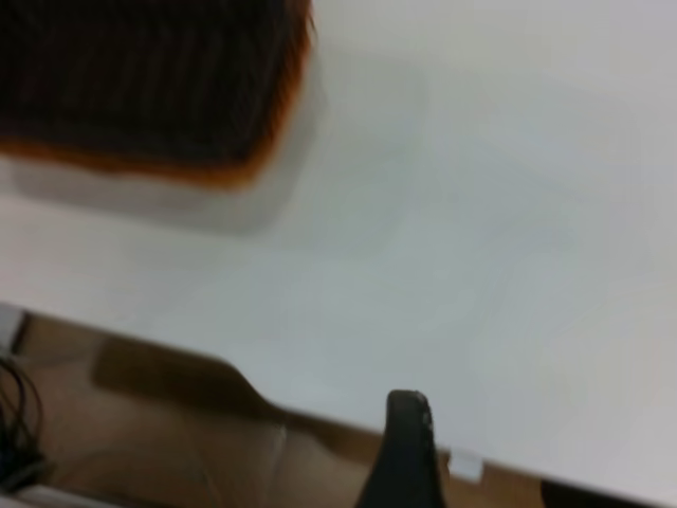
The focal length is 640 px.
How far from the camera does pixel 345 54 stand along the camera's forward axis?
0.562 meters

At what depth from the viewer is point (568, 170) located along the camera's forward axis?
20.69 inches

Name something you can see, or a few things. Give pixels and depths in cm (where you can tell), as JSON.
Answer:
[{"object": "brown floor", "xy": [160, 424]}, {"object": "baskets", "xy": [149, 74], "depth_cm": 55.4}]

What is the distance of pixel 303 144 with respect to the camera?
0.540 m

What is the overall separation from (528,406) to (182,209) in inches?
12.26

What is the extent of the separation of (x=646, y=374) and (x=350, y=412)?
22.0 centimetres

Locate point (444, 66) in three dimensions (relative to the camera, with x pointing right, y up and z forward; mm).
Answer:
(96, 166, 555)

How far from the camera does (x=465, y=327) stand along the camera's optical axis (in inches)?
19.50

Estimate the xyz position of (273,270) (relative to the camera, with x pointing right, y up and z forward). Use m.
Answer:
(-0.047, -0.009, 0.512)

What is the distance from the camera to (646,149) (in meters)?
0.528

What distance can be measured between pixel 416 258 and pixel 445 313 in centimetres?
4.9

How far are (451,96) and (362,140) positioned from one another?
0.278ft

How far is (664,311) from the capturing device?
49.1cm

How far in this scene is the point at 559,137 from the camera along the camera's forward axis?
53.4 centimetres

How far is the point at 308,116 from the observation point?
0.547 m
